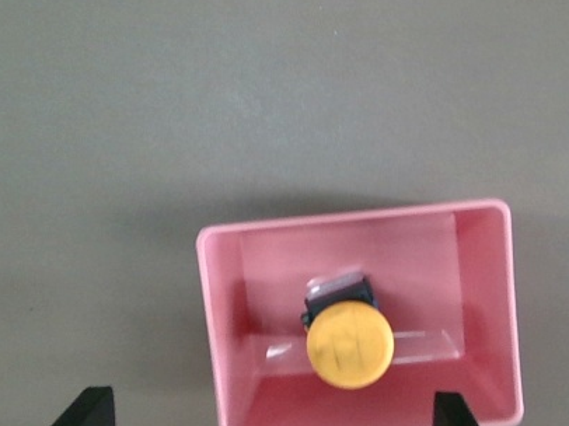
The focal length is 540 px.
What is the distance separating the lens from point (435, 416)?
0.144 metres

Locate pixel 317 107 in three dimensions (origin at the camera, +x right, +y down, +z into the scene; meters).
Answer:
(0.019, -0.061, 0.311)

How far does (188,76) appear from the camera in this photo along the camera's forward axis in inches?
12.37

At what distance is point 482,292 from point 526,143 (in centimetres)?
9.4

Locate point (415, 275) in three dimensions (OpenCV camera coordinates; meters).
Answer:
(0.077, 0.037, 0.315)

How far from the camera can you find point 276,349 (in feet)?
1.066

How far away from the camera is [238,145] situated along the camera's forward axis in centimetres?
31.6

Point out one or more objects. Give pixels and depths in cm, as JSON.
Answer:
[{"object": "pink bin", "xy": [496, 303], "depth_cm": 26.0}]

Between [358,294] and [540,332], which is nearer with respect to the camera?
[358,294]

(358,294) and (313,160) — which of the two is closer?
(358,294)

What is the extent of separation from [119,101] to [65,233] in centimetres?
8.4

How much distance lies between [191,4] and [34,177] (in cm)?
13.6

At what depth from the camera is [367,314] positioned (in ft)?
0.782

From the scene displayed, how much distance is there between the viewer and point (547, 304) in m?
0.314

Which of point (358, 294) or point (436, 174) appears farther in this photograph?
point (436, 174)

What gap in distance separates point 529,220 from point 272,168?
0.153 m

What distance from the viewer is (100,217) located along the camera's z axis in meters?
0.325

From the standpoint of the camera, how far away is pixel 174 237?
0.324 meters
